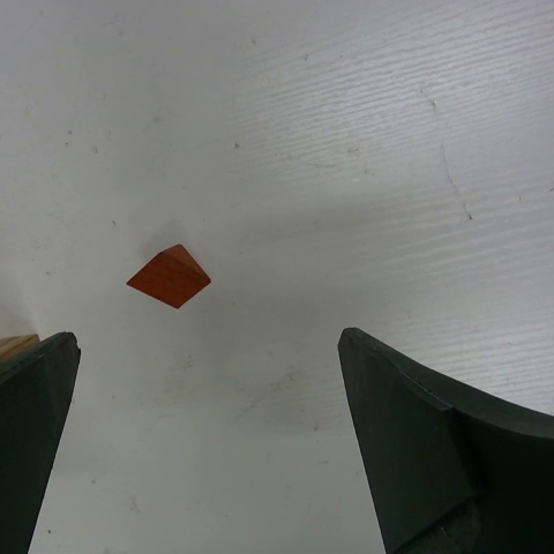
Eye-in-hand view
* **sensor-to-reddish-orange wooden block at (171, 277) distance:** 26 centimeters
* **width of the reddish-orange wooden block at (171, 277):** 3 centimeters
